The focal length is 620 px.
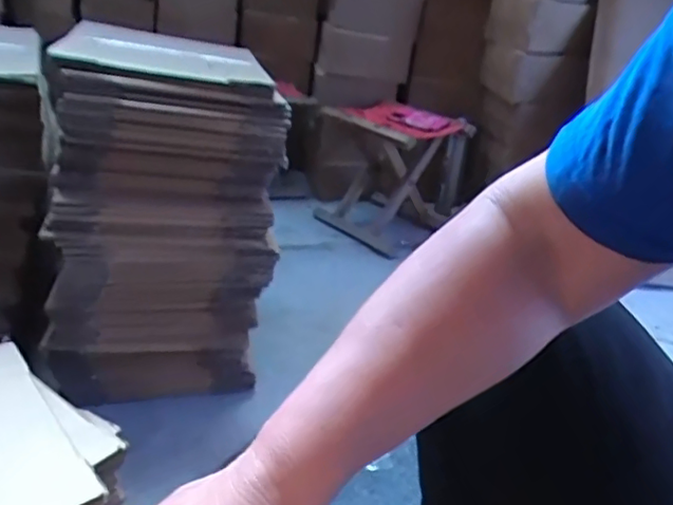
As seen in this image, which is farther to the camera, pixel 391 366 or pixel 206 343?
pixel 206 343

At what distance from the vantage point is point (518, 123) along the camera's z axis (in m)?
1.638

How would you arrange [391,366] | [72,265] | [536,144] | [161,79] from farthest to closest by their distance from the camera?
[536,144] → [161,79] → [72,265] → [391,366]

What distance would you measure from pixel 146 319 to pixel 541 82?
3.872 ft

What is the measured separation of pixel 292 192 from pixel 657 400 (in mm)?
1535

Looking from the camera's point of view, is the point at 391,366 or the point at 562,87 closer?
the point at 391,366

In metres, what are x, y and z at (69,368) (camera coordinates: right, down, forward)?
(-0.403, 0.174, 0.941)

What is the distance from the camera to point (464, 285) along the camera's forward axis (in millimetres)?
336

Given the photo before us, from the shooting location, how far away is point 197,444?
3.098 ft

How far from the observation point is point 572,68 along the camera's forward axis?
162.1cm

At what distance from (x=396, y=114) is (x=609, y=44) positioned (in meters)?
0.558

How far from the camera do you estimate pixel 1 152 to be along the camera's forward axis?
0.945 meters

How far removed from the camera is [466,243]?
1.144ft

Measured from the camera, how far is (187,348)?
0.971 m

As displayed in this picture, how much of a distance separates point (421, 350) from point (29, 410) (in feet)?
1.707

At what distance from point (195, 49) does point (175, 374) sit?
585 millimetres

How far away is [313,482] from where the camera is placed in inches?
12.22

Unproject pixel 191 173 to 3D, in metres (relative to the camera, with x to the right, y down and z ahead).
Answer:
(-0.215, -0.117, 0.928)

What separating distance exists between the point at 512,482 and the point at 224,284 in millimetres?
557

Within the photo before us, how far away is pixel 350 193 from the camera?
73.26 inches

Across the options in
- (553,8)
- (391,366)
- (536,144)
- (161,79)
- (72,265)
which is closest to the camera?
(391,366)

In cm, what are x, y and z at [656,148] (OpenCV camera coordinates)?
(14.8, -4.8, 28.7)

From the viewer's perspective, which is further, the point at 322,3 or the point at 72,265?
the point at 322,3
